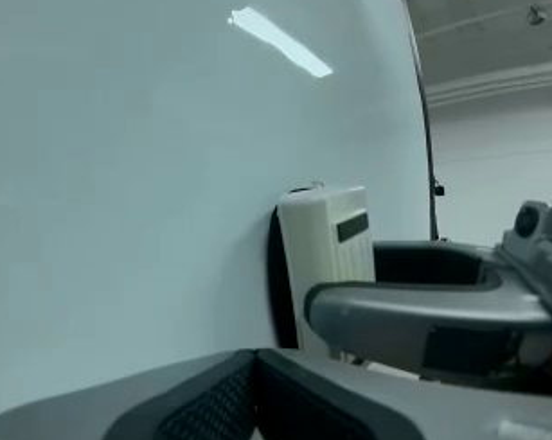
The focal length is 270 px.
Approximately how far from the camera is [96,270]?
0.095 metres

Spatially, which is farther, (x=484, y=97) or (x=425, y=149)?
(x=484, y=97)

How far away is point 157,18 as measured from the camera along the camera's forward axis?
11.2cm

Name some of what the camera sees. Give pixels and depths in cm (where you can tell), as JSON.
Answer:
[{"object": "whiteboard", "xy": [24, 105], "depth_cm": 7.2}, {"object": "eraser", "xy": [326, 259]}]

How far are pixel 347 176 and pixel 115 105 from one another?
0.187m

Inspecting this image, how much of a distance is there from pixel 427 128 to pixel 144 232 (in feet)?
1.676

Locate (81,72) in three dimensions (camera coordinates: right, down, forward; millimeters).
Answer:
(-81, -63, 88)

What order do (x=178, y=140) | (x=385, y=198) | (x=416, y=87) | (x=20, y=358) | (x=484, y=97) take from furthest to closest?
(x=484, y=97) → (x=416, y=87) → (x=385, y=198) → (x=178, y=140) → (x=20, y=358)

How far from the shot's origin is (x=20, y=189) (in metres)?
0.074

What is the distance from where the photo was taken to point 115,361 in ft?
0.328

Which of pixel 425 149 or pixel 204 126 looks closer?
pixel 204 126

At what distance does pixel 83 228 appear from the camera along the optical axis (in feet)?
0.300

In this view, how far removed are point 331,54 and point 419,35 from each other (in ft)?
10.591

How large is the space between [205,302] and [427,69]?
11.218ft

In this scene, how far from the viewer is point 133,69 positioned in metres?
0.105

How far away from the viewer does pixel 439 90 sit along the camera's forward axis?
8.479 feet

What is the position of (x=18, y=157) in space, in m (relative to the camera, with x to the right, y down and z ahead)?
(-0.094, -0.023, 0.073)

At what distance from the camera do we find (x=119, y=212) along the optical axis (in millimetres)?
102
